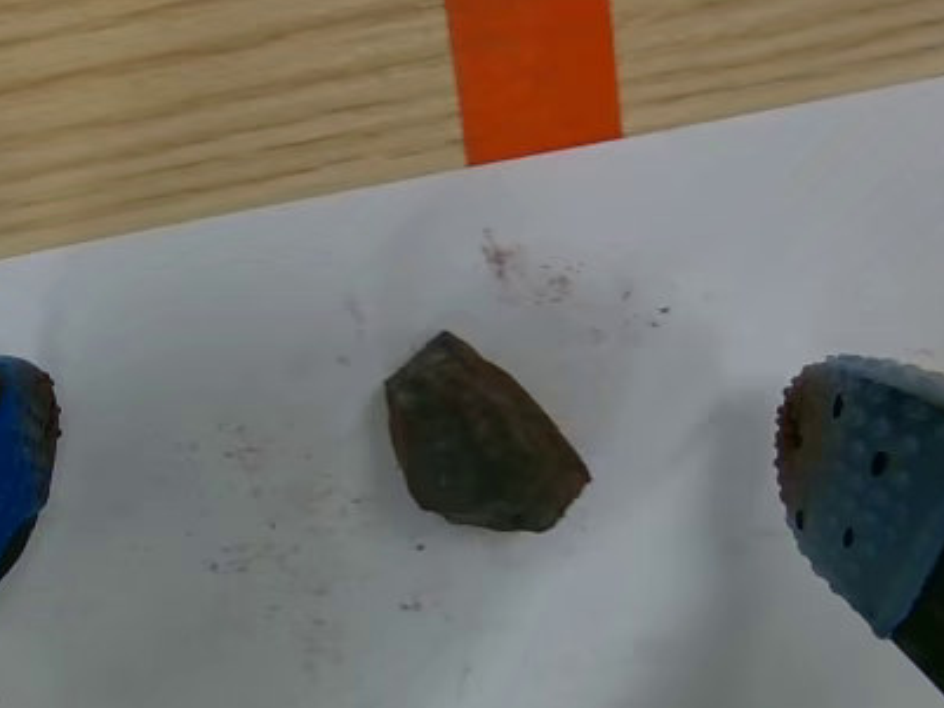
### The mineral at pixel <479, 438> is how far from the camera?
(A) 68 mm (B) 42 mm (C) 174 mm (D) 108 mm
(D) 108 mm

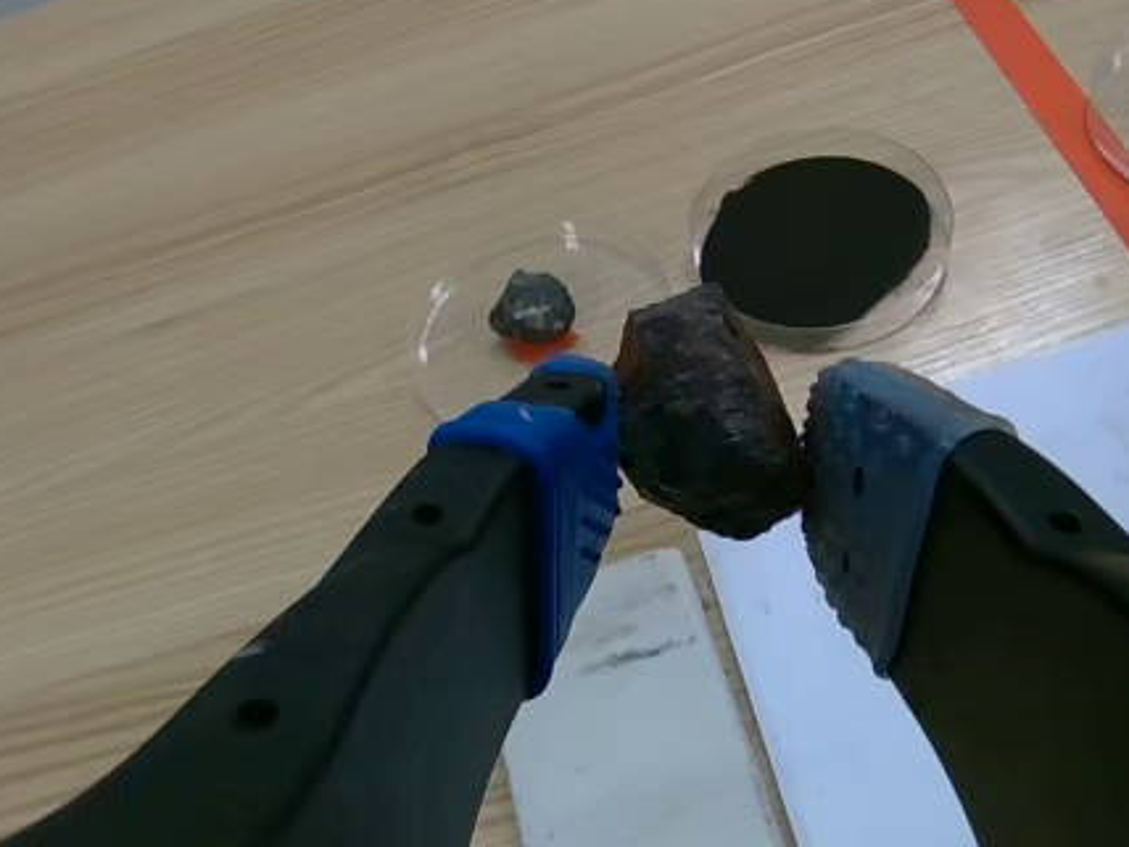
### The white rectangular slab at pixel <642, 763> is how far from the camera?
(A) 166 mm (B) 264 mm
(B) 264 mm

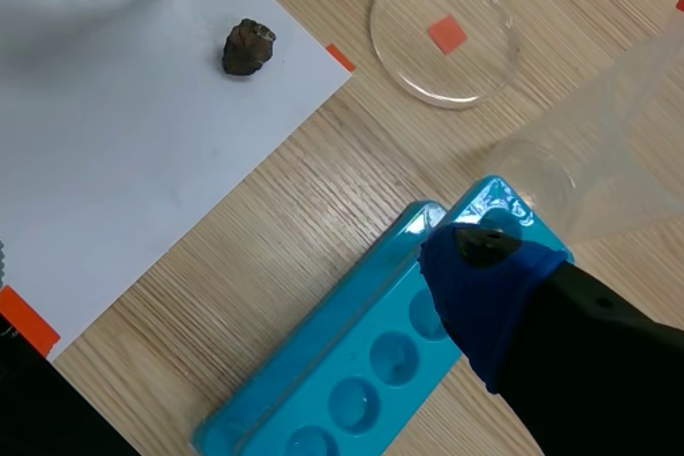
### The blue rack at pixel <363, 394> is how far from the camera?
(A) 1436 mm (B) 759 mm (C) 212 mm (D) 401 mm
(C) 212 mm

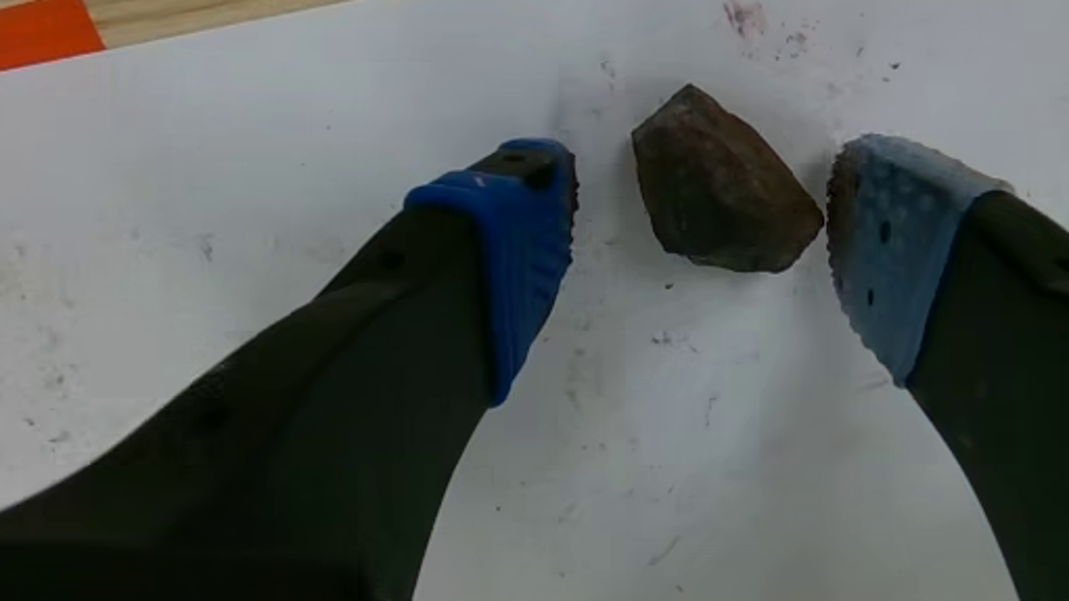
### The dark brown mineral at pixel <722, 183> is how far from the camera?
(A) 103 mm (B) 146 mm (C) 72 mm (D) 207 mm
(A) 103 mm

